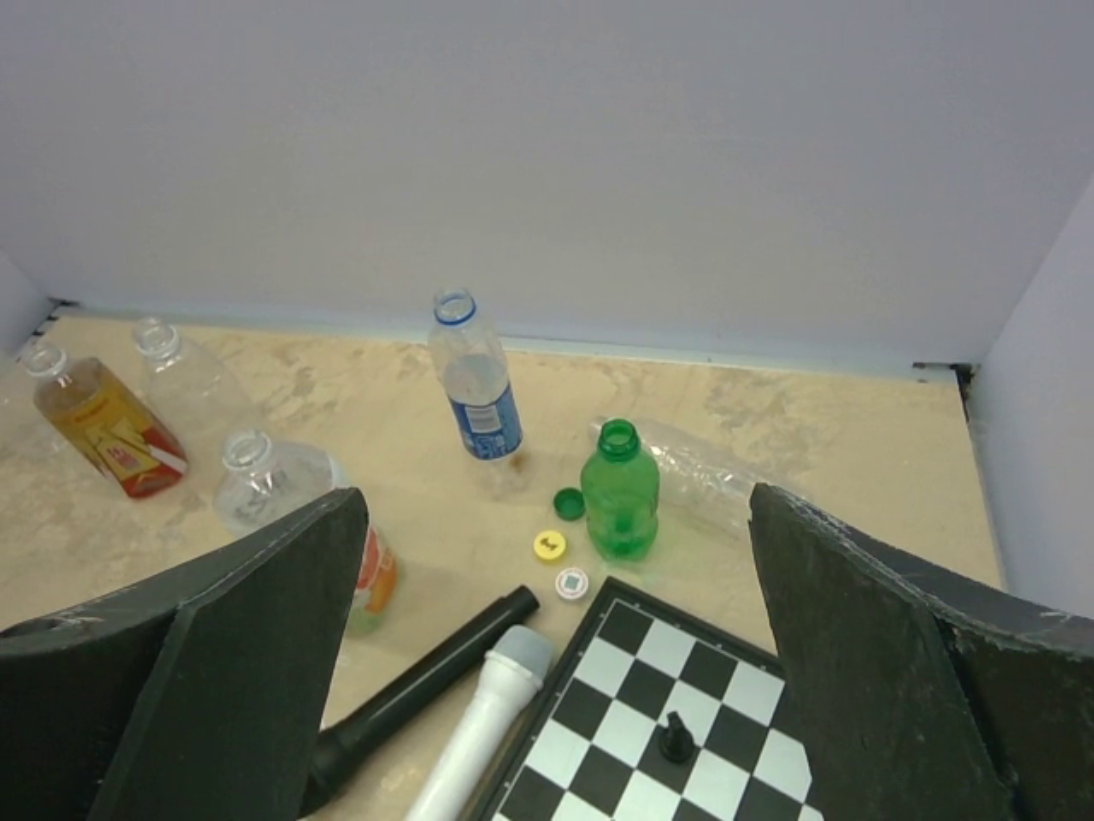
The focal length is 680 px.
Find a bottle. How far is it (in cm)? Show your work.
Pixel: (621, 479)
Opposite edges: (582, 490), (658, 490)
Apparent size = 658 - 582 = 76 px
True size: about 5.9 cm
Depth = focal length * true size / apparent size = 680 * 5.9 / 76 = 52.8 cm
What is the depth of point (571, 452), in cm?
67.4
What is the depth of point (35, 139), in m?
0.714
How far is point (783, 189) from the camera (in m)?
0.597
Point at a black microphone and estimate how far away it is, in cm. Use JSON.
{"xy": [347, 743], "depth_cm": 47.9}
